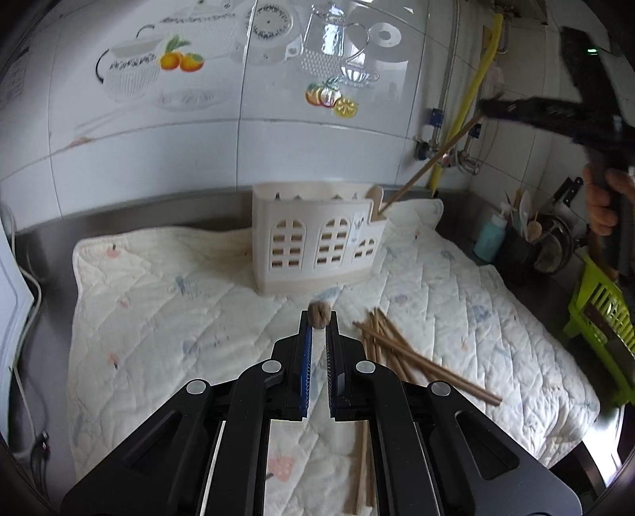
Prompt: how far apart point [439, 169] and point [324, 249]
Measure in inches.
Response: 15.6 inches.

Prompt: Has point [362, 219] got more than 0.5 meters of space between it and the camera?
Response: No.

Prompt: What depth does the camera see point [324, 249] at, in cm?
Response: 32.5 centimeters.

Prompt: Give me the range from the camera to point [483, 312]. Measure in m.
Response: 0.359 meters.

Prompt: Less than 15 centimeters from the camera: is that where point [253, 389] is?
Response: Yes.

